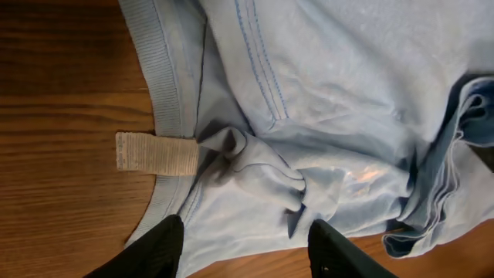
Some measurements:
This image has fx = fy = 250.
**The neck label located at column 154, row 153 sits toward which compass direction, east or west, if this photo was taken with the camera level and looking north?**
west

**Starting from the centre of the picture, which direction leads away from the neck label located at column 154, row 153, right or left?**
right

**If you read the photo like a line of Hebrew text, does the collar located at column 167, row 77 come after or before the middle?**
after

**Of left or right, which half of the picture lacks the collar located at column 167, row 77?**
right

